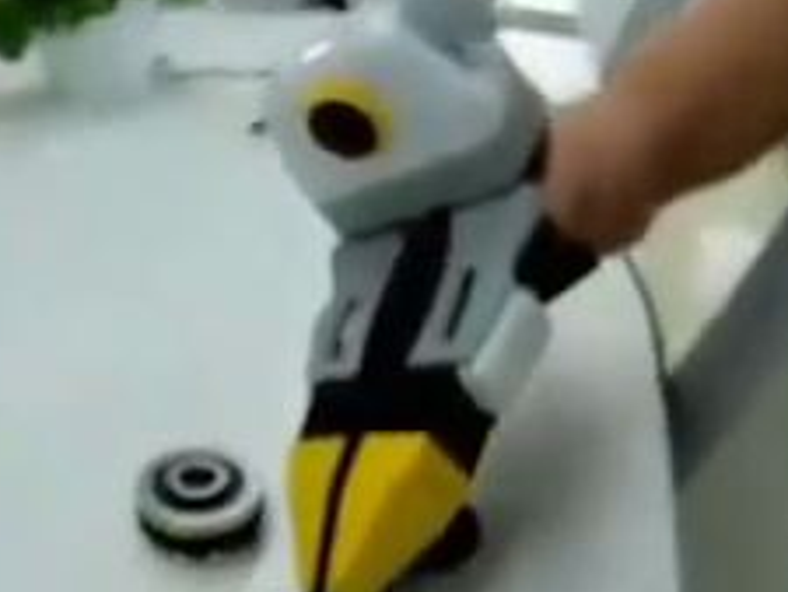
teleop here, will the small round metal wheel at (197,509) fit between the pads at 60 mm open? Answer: Yes.
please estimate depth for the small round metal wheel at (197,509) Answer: I'd say 230 mm.
